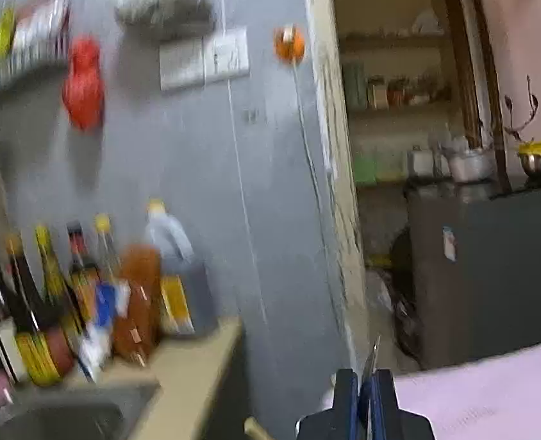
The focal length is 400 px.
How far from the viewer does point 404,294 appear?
170.5 centimetres

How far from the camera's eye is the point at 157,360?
63.3cm

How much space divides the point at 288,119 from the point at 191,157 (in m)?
0.194

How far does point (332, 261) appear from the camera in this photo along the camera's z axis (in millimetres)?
743

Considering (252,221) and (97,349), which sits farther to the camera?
(252,221)

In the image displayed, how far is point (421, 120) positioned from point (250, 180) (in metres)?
1.562

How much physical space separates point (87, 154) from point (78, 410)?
48.8cm

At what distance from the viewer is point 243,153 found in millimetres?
728

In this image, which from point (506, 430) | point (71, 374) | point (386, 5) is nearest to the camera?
point (506, 430)

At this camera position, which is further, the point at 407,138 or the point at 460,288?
the point at 407,138

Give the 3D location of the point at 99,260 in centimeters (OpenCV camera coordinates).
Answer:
(-35.8, 7.0, 76.1)

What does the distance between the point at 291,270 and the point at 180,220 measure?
23.7 cm

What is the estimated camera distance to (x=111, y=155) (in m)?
0.752

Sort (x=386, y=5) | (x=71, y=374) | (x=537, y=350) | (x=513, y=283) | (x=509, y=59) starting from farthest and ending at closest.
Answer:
(x=386, y=5), (x=509, y=59), (x=513, y=283), (x=71, y=374), (x=537, y=350)

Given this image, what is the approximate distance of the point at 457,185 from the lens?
4.563 ft

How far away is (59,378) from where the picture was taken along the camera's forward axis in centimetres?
59.2

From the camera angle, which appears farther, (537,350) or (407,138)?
(407,138)

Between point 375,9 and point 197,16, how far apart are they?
1.629 m

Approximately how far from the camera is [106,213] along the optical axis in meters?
0.767

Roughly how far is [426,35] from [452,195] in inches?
45.13

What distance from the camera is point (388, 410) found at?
0.287 feet

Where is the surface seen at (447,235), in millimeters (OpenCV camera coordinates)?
(551, 39, 1149)

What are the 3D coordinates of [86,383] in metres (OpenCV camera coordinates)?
(-0.331, 0.258, 0.585)
